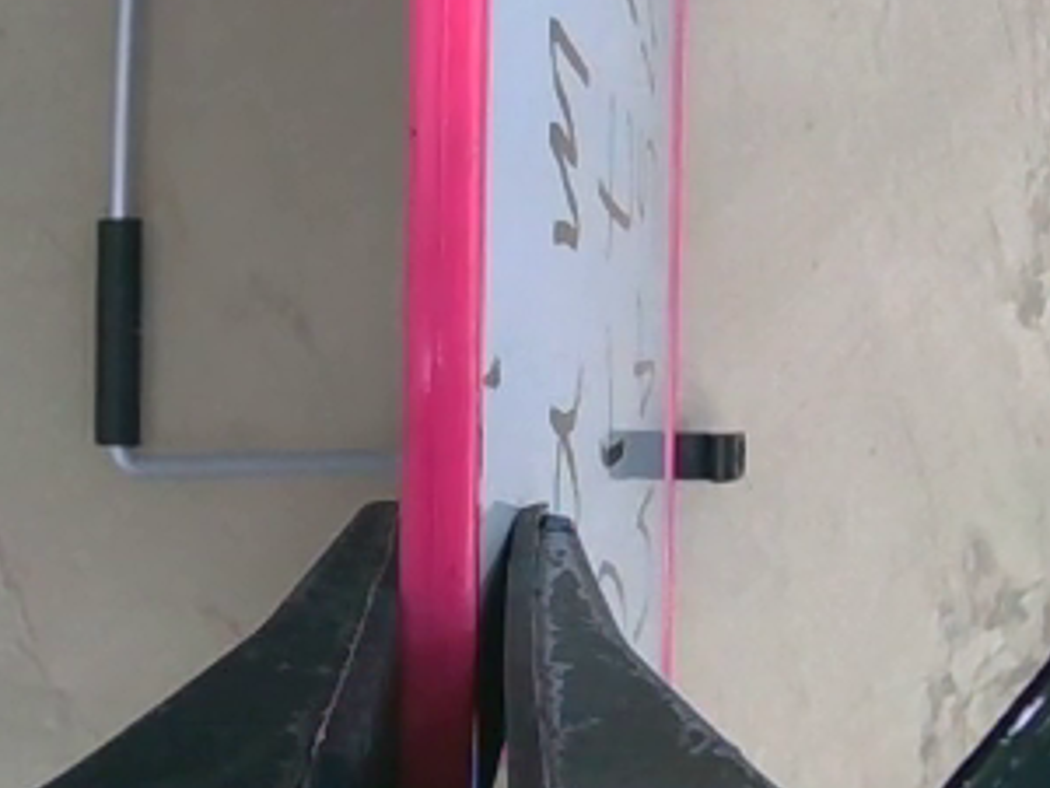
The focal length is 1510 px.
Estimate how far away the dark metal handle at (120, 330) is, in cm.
35.1
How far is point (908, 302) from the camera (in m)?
0.48
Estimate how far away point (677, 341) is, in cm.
43.6
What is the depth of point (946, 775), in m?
0.49
